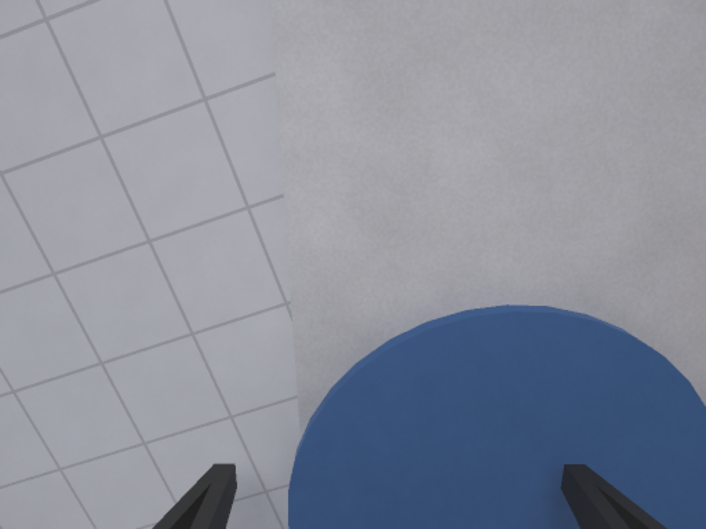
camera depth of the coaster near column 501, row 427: 0.105 m.
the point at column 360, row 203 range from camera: 0.096 m.
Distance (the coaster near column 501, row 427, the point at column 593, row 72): 0.077 m.
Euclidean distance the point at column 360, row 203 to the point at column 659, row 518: 0.105 m.
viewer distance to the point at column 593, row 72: 0.089 m.
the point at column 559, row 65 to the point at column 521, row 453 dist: 0.084 m.
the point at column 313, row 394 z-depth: 0.107 m.
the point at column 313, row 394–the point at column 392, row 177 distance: 0.052 m.
